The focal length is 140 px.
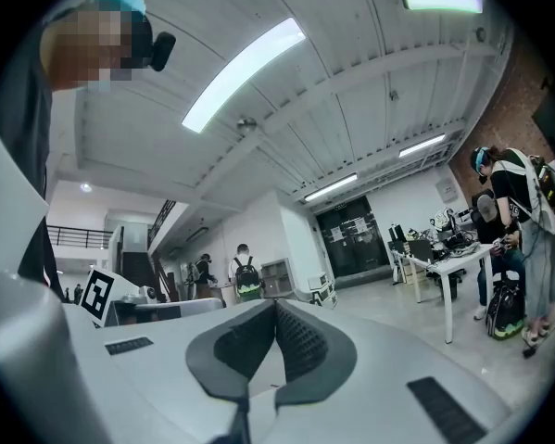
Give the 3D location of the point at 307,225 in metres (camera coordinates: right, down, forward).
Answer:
(0.907, 0.111, 4.244)

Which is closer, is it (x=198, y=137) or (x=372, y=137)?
(x=198, y=137)

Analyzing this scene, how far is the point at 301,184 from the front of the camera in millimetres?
3610

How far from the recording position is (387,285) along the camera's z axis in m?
3.09

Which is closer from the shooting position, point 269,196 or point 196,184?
point 196,184

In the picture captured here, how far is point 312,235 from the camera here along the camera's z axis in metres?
4.45

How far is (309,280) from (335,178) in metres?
2.54

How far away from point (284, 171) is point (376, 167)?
270.0 centimetres

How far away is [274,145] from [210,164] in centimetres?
113.1

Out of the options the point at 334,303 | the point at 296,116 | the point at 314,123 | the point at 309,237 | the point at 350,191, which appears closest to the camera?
the point at 296,116

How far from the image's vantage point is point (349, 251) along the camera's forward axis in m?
4.71

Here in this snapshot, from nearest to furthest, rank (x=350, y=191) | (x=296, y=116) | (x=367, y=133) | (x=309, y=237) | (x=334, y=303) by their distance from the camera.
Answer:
1. (x=296, y=116)
2. (x=367, y=133)
3. (x=334, y=303)
4. (x=309, y=237)
5. (x=350, y=191)

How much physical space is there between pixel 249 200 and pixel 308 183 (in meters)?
1.60

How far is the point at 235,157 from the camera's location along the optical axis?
2.02 metres

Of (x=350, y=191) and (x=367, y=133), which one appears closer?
(x=367, y=133)

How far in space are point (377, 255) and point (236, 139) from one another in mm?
5176

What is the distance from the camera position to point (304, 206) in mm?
4684

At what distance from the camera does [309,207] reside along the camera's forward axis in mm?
5139

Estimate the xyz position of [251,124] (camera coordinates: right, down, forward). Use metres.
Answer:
(-0.273, -1.043, 1.342)

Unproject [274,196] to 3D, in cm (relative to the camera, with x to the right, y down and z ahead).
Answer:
(-6.3, -58.3, 325.9)

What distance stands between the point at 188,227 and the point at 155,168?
2744mm

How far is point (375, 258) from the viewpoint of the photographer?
418.2 centimetres

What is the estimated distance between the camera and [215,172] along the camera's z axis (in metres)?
2.25
